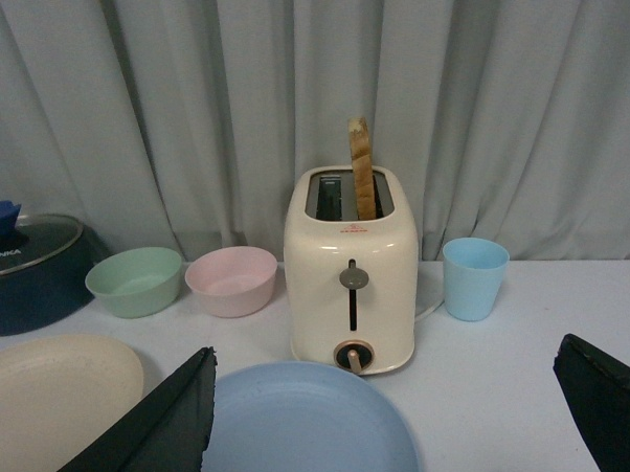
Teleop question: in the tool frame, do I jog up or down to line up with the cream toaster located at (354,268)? Down.
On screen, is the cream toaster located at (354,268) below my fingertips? No.
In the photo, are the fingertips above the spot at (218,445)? Yes.
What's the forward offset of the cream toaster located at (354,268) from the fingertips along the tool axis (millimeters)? ~222 mm.
